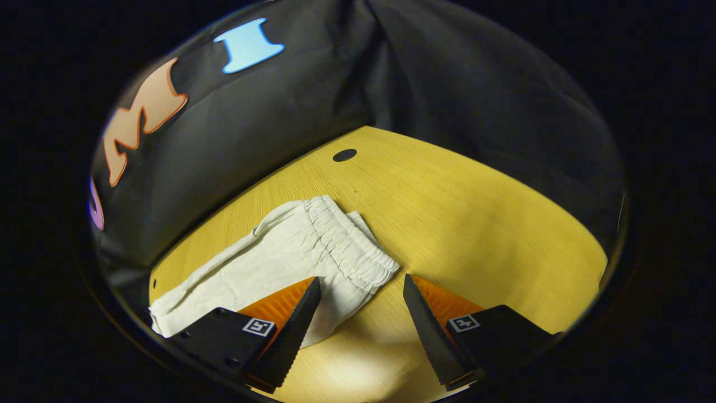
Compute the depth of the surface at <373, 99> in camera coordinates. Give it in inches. roughly 18.5 in
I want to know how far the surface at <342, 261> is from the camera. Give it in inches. roughly 6.0 in
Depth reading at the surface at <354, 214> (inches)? roughly 8.0 in
